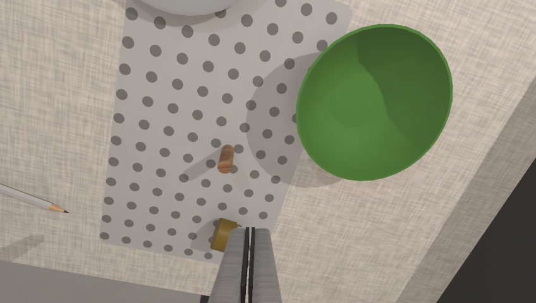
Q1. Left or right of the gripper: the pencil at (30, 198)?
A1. left

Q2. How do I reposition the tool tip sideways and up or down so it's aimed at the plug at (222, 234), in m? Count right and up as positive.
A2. -0.051, -0.159

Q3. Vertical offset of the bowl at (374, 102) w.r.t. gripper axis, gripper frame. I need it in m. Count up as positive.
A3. +0.022

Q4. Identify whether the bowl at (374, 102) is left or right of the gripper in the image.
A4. right

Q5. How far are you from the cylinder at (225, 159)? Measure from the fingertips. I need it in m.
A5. 0.220

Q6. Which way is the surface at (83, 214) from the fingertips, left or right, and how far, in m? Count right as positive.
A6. -0.258

